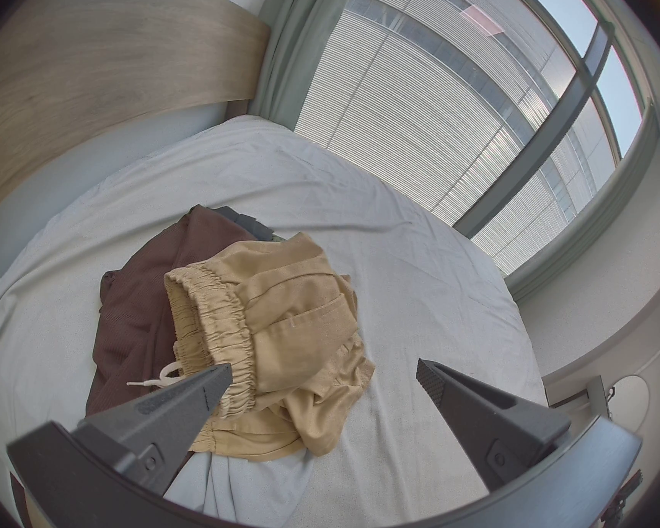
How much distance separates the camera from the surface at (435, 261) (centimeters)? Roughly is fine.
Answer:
Looks like 70 cm.
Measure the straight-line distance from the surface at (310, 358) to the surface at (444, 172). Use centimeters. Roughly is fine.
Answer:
Around 141 cm, point to point.
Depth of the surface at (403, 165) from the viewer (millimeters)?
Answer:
It's roughly 1120 mm from the lens.
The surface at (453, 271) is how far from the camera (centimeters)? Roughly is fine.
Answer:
The surface at (453, 271) sits about 73 cm away.
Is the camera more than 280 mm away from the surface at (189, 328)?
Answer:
no
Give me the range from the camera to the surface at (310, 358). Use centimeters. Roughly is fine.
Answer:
Approximately 14 cm.
